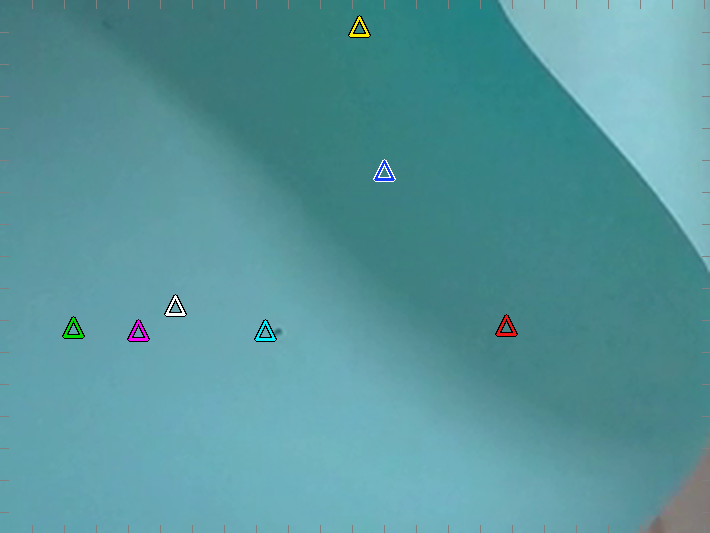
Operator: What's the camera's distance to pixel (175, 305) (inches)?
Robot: I'd say 4.6 inches.
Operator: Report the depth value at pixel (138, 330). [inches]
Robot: That's 4.5 inches.
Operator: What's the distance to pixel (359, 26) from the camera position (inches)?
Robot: Its depth is about 4.7 inches.
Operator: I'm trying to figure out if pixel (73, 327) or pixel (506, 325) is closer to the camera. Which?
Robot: Pixel (73, 327) is closest.
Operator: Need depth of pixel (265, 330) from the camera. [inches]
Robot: I'd say 4.8 inches.
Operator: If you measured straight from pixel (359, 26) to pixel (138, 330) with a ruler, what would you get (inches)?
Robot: About 1.7 inches.
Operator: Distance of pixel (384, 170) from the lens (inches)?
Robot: 4.9 inches, roughly.
